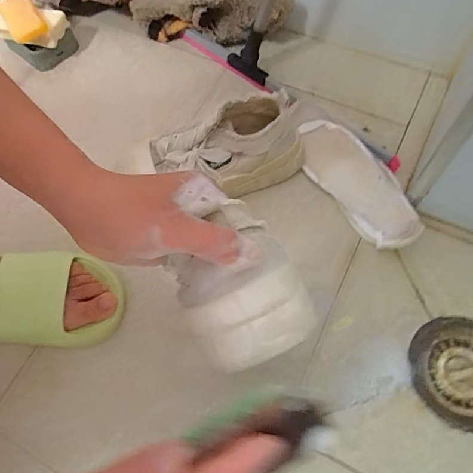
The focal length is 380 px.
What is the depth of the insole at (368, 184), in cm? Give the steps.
Opposite edges: (302, 123), (409, 243)
Actual size ≈ 21.9 cm
Apparent size = sqrt((409 - 302)^2 + (243 - 123)^2) = 161 px
Distance = focal length * actual size / apparent size = 380 * 21.9 / 161 = 51.7 cm
